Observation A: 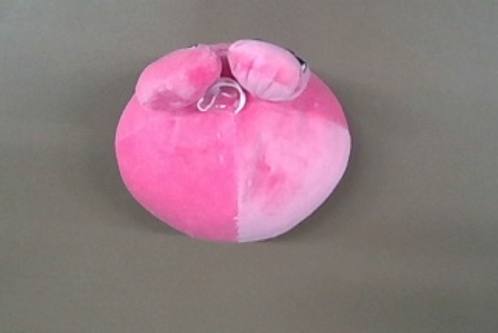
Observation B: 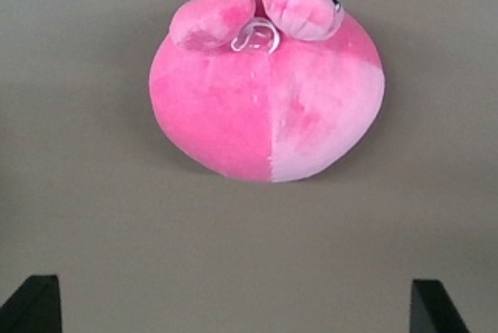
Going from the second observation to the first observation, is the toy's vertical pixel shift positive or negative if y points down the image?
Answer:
Positive.
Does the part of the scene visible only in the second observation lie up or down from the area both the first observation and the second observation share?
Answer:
Down.
